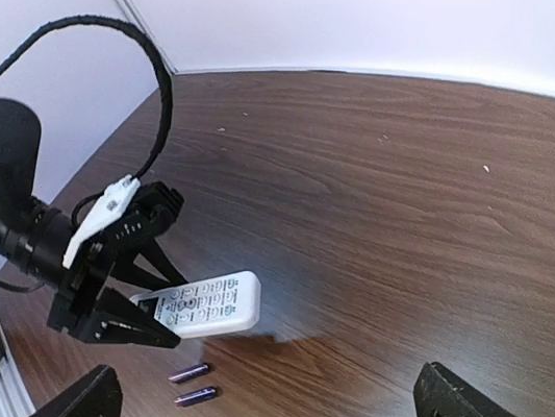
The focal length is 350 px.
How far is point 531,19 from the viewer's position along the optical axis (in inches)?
13.06

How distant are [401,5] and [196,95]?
1.506 ft

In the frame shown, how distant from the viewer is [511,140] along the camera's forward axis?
0.35 meters

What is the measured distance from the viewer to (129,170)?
2.048 ft

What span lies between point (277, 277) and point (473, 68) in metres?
0.42

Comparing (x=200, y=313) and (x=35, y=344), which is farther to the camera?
(x=35, y=344)

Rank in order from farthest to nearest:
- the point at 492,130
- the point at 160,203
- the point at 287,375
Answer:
the point at 492,130, the point at 287,375, the point at 160,203

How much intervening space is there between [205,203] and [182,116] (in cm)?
28.4

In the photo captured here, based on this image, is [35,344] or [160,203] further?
[35,344]

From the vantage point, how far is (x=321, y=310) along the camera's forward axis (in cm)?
32.3

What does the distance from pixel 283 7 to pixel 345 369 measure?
569 mm

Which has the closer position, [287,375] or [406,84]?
[287,375]

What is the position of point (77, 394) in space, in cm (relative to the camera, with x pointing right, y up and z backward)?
(-5.0, -4.8, -7.2)

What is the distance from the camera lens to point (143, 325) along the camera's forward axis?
234 millimetres

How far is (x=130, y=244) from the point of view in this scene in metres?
0.21

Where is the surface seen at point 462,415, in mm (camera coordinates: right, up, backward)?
(47, -52, -70)

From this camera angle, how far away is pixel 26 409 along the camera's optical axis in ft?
1.17

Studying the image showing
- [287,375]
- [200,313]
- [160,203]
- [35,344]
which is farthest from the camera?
[35,344]

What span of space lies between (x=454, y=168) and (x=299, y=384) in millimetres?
279

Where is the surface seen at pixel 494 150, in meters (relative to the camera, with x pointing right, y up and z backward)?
(0.252, 0.066, -0.355)

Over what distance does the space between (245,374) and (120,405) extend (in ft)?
0.77

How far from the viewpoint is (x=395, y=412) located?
0.24m

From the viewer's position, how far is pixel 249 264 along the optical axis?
38.8 cm
